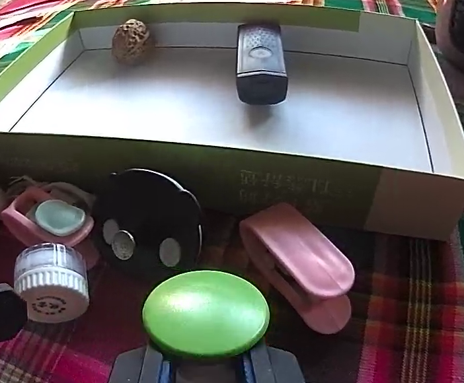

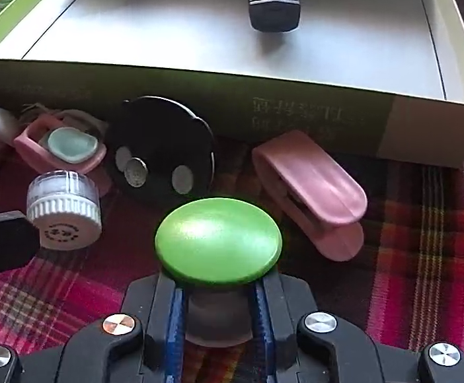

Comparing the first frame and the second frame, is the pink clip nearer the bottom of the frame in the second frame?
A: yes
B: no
B
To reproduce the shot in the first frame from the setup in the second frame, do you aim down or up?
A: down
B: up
B
